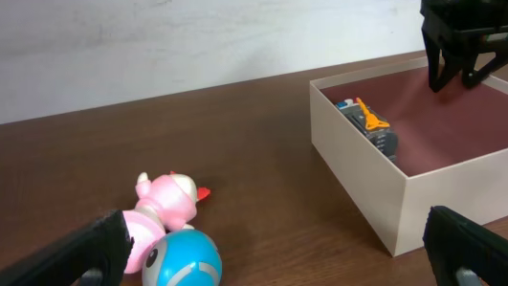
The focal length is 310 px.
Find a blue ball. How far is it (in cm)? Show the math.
Pixel: (182, 263)
Opposite edges: (147, 257), (219, 257)
Apparent size = 219 - 147 = 72 px
Real size ~ 5.3 cm
Depth = focal length * real size / apparent size = 310 * 5.3 / 72 = 22.8 cm
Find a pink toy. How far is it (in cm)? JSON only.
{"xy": [169, 195], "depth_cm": 30.4}
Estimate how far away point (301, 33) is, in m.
0.620
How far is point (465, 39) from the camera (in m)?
0.289
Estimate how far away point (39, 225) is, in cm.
34.2
